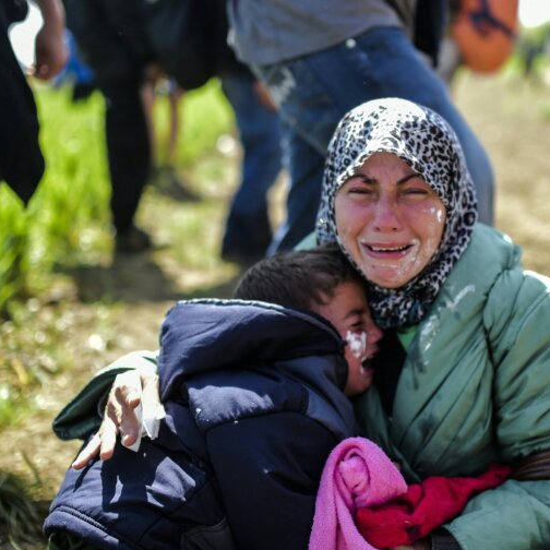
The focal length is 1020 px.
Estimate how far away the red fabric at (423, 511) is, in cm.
200.6
